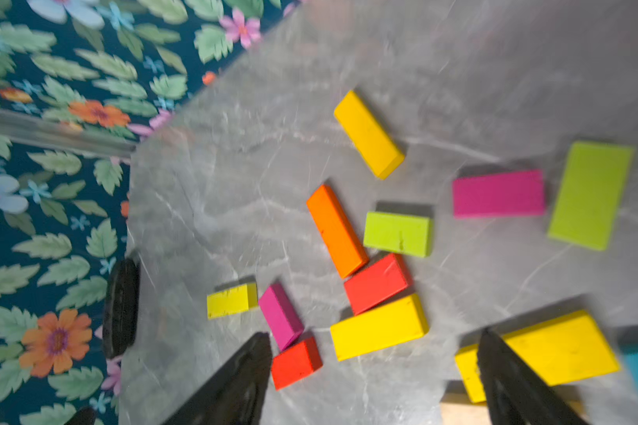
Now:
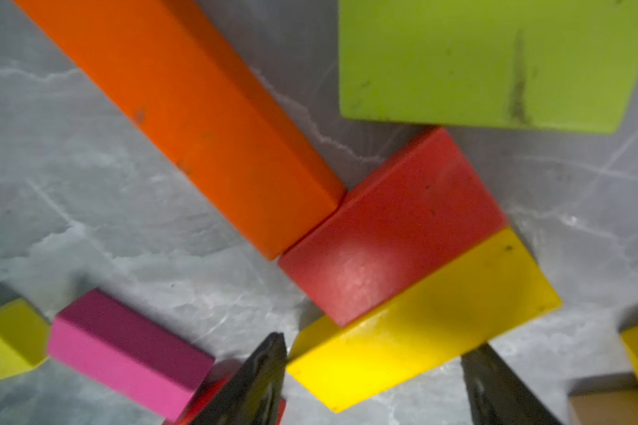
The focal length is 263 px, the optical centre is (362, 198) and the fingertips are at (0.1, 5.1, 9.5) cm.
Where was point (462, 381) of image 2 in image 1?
[397, 369]
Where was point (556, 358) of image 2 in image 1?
[436, 361]
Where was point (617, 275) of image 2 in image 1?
[453, 315]
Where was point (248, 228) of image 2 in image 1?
[338, 265]
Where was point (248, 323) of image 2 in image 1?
[321, 311]
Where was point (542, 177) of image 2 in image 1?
[422, 267]
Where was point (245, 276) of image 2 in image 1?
[327, 288]
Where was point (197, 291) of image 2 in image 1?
[310, 291]
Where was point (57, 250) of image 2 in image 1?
[276, 265]
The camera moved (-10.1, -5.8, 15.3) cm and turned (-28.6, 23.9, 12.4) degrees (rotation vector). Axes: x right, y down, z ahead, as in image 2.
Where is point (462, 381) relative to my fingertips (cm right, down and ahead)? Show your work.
Same point in image 1: (397, 369)
Lens distortion: small
Corrected for the turn = (397, 369) rotated by (28.6, -23.9, -12.4) degrees = (305, 221)
Shift in y = 221 - 381 = -160 px
Pixels from centre = 221 - 198 = 23 px
Depth = (focal length * move down - pixels from centre * move ahead) / shift = (263 * (-5.8) - 23 * 15.3) / (-160) = (-1525.4 - 351.9) / (-160) = -1877.3 / (-160) = 11.7 cm
Right of the camera: about 4.5 cm
Down from the camera: about 7.6 cm
Offset = (right, down, depth) - fingertips = (4.5, 7.6, 11.7) - (0.1, 5.1, 9.5) = (4.4, 2.5, 2.2) cm
Between the fingers? no
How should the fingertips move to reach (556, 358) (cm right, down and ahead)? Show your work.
Same point in image 1: (436, 361)
Lens distortion: small
Corrected for the turn = (436, 361) rotated by (28.6, -23.9, -12.4) degrees = (335, 204)
Shift in x = 335 - 556 = -221 px
Pixels from centre = 335 - 362 = -27 px
Depth = (focal length * move right - pixels from centre * move ahead) / shift = (263 * (-10.1) - (-27) * 15.3) / (-221) = (-2656.3 - (-413.1)) / (-221) = -2243.2 / (-221) = 10.2 cm
Right of the camera: about 7.5 cm
Down from the camera: about 5.8 cm
Offset = (right, down, depth) - fingertips = (7.5, 5.8, 10.2) - (0.1, 5.1, 9.5) = (7.4, 0.7, 0.7) cm
Between the fingers? no
